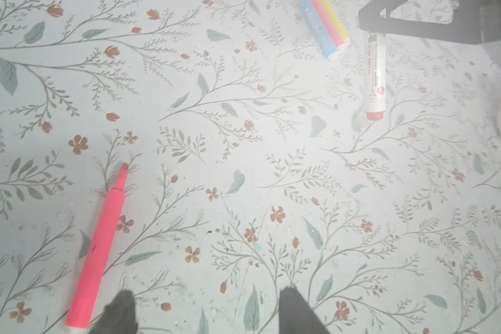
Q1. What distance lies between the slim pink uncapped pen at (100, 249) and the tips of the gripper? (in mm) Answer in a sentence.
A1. It's 162 millimetres.

